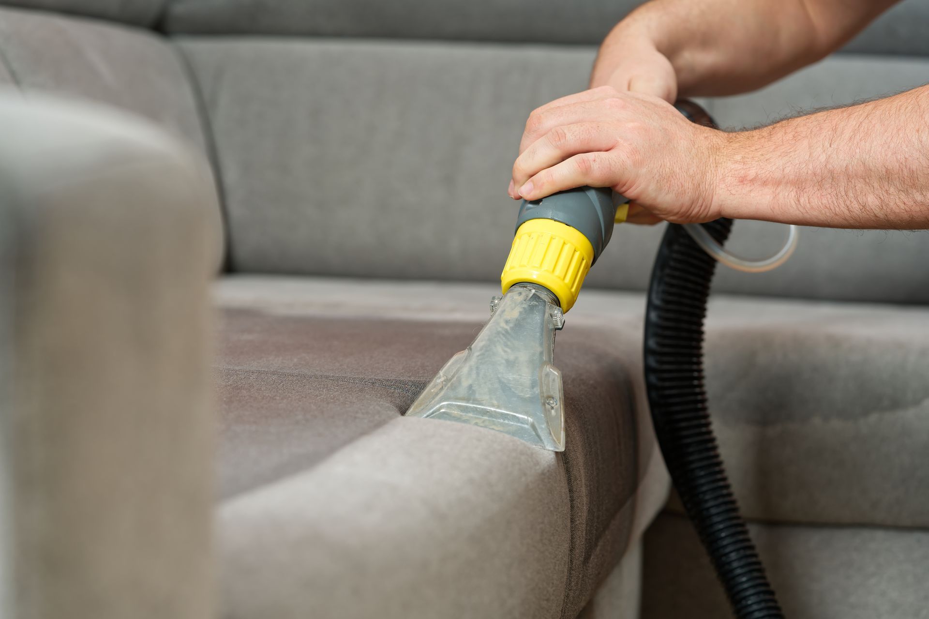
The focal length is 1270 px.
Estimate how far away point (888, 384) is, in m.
1.202
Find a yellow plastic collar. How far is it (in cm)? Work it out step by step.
Location: (549, 259)
Edge pixels: (510, 248), (589, 269)
Apparent size = √((589 - 510)² + (269 - 248)²) = 82 px
Real size ≈ 5.4 cm
Distance from the camera = focal length · real size / apparent size = 1270 · 5.4 / 82 = 83.6 cm
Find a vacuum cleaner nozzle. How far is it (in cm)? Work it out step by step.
Location: (506, 373)
Edge pixels: (476, 425), (551, 293)
Apparent size = √((551 - 476)² + (425 - 293)²) = 152 px
Real size ≈ 9.3 cm
Distance from the camera = focal length · real size / apparent size = 1270 · 9.3 / 152 = 77.7 cm
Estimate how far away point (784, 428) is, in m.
1.227
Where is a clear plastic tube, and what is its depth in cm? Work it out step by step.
Location: (737, 259)
Edge pixels: (684, 229), (789, 256)
Apparent size = √((789 - 684)² + (256 - 229)²) = 108 px
Real size ≈ 9.5 cm
Distance from the camera = focal length · real size / apparent size = 1270 · 9.5 / 108 = 111.7 cm
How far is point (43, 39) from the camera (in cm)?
145.8
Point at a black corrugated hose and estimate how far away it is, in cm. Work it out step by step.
Location: (692, 417)
Edge pixels: (670, 225), (740, 618)
Apparent size = √((740 - 670)² + (618 - 225)²) = 399 px
Real size ≈ 34.2 cm
Distance from the camera = focal length · real size / apparent size = 1270 · 34.2 / 399 = 108.9 cm
